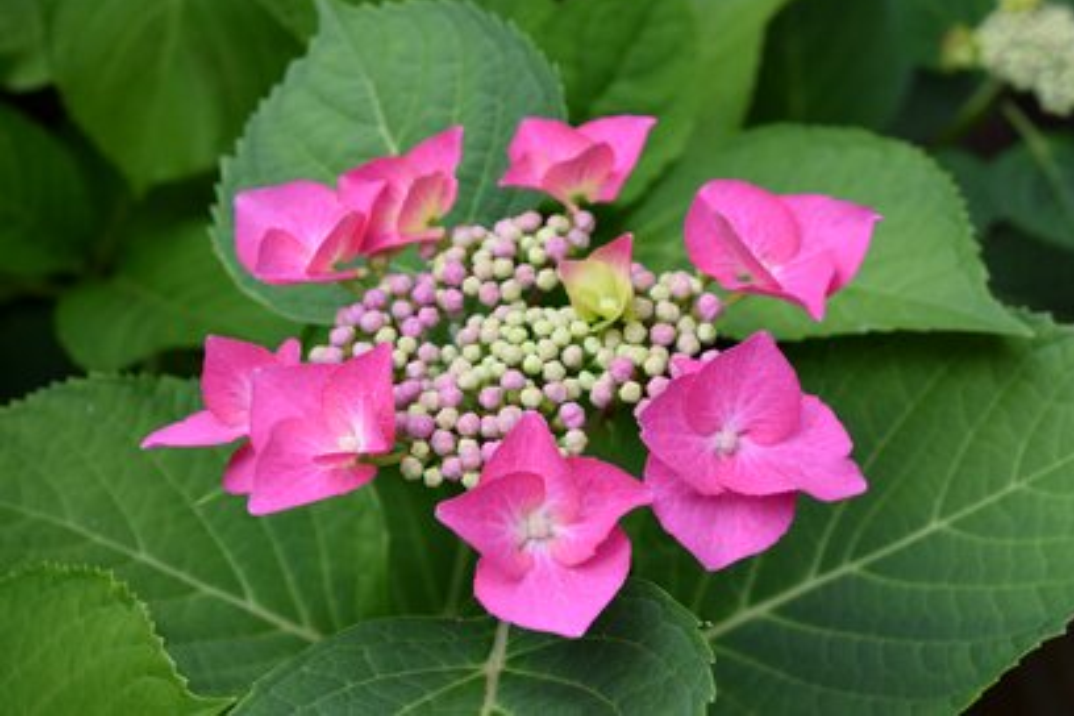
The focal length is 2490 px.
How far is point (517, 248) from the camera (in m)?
0.438
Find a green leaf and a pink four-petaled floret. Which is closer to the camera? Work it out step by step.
Green leaf: at (901, 246), depth ≈ 47.9 cm
Pink four-petaled floret: at (741, 454), depth ≈ 39.3 cm
Compare the depths: 39.3 < 47.9
Answer: pink four-petaled floret
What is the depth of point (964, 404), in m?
0.463
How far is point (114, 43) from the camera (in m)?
0.606
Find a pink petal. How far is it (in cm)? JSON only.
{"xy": [556, 590], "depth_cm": 38.7}
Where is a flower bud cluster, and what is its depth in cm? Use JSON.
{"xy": [511, 343], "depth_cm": 41.5}
